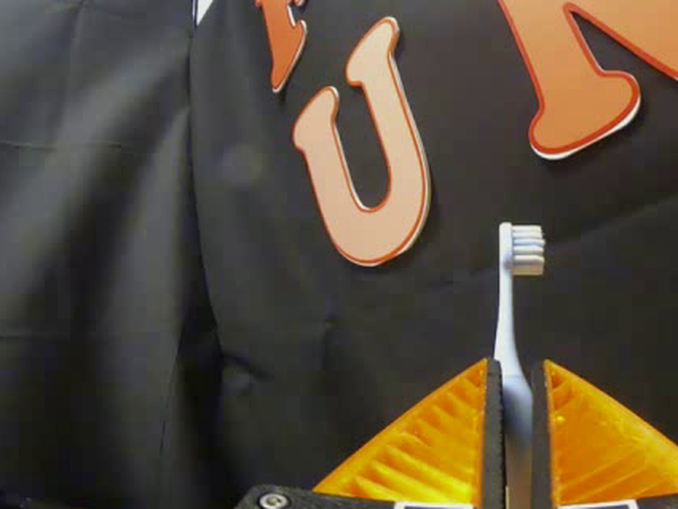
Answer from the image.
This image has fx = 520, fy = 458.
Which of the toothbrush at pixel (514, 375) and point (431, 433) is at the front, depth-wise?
Point (431, 433)
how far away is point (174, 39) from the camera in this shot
Approximately 119.2 centimetres
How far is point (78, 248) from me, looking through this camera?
Approximately 96.6 centimetres
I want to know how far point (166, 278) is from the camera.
Approximately 106.5 centimetres
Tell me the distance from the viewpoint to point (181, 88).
Approximately 118.9 centimetres
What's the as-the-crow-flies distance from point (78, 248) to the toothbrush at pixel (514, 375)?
Approximately 101.8 centimetres
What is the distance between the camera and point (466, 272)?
Approximately 56.0 centimetres
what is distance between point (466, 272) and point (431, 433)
Approximately 46.2 centimetres
